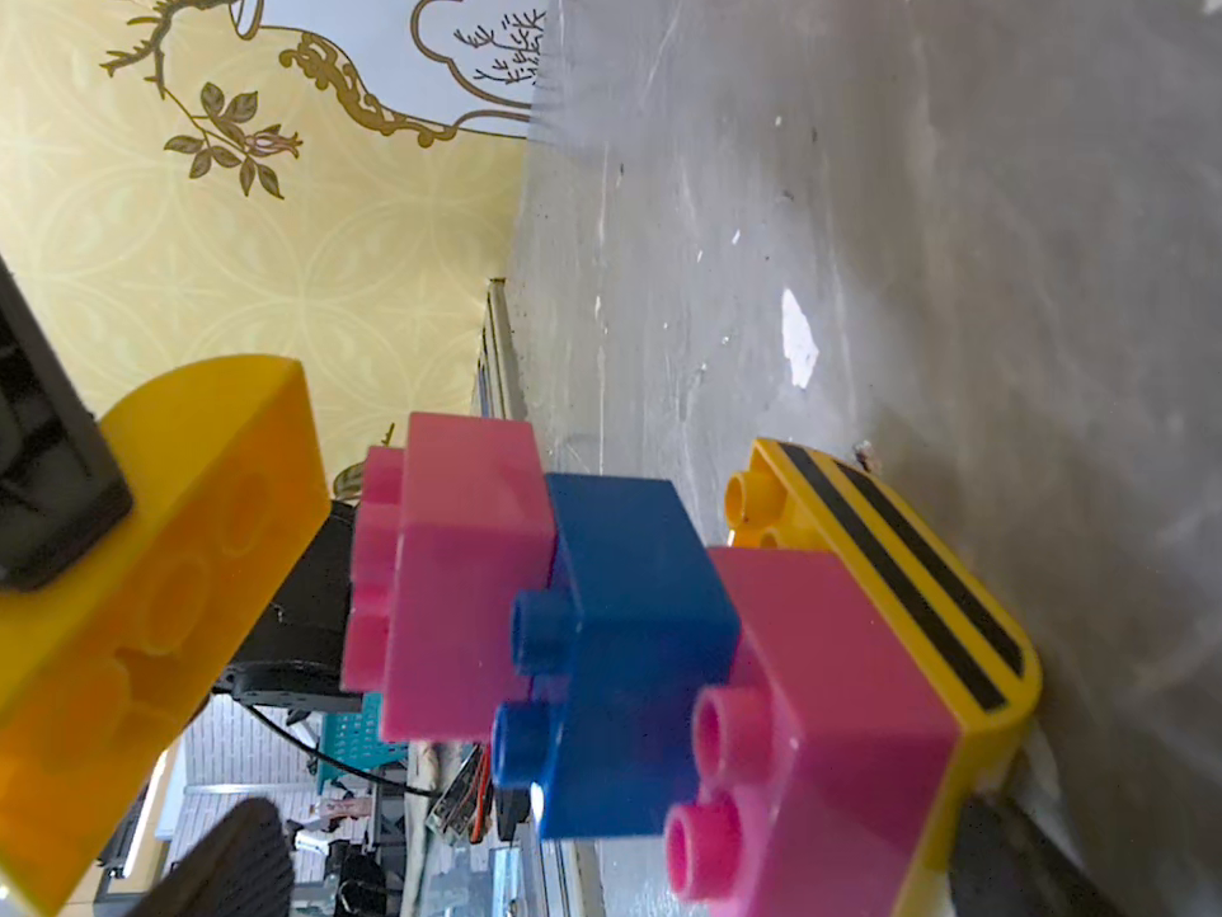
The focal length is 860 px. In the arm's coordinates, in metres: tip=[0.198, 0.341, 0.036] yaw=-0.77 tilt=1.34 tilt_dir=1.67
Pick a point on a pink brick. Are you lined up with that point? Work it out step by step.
Pink brick: pixel (827, 751)
Where the gripper would land if it went straight down: (613, 843)
Gap right in the picture ≈ 0.023 m
Gap up in the picture ≈ 0.012 m
Picture right, in the arm's axes = (cos(yaw), sin(yaw)) = (cos(-0.77), sin(-0.77)) = (0.718, -0.696)
Picture up, in the arm's axes = (-sin(yaw), cos(yaw)) = (0.696, 0.718)
Move = gap right · picture right + gap up · picture up = 0.023 · (0.718, -0.696) + 0.012 · (0.696, 0.718) = (0.025, -0.007) m
Target = tip + move = (0.198, 0.341) + (0.025, -0.007) = (0.223, 0.334) m
Distance to move = √(0.025² + (-0.007)²) = 0.026 m
Lined up (within 0.02 m)? 0.026 ≥ 0.02, so no
